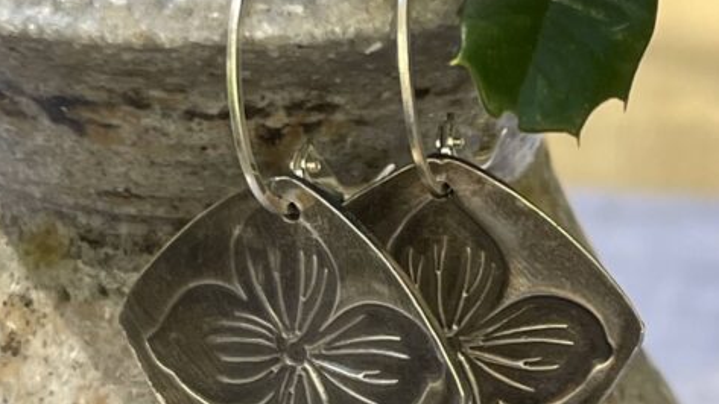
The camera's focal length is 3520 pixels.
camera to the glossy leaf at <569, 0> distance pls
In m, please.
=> 0.271
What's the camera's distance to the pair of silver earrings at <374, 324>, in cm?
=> 27.8
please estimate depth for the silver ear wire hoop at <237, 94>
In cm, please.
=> 26.9
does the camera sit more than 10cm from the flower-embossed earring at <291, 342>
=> Yes
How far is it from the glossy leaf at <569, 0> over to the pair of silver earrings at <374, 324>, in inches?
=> 1.2
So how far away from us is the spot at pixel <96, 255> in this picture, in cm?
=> 29.6
